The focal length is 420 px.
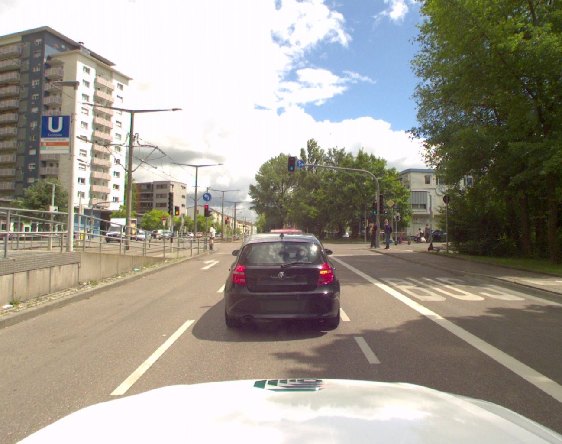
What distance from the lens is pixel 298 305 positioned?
18.6 ft

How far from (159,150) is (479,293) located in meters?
25.1

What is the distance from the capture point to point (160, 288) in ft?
34.2

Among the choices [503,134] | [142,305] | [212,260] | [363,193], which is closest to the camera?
[142,305]

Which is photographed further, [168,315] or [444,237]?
[444,237]

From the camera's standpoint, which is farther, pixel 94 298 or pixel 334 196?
pixel 334 196

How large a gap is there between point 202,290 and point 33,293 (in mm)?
3513

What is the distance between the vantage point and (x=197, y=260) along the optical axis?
19195mm

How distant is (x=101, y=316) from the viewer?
23.6ft

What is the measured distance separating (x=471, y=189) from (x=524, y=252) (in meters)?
3.78

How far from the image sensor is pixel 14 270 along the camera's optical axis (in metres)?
7.53

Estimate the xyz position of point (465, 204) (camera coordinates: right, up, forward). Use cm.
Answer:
(911, 88, 2070)

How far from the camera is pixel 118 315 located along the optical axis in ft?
23.8

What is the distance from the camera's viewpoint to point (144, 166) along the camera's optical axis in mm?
28553

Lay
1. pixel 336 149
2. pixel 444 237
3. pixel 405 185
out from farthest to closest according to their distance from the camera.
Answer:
pixel 336 149
pixel 405 185
pixel 444 237

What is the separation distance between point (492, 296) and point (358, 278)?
4.01 m

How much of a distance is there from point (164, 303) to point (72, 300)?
1.97 metres

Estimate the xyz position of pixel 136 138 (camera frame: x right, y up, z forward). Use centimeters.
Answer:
(-1015, 578, 2952)

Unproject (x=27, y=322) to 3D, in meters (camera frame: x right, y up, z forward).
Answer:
(-4.07, -1.59, 6.76)

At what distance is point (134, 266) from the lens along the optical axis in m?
13.8

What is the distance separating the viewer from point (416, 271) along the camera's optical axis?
13818 millimetres

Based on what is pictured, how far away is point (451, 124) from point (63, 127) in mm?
14211

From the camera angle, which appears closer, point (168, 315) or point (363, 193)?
point (168, 315)
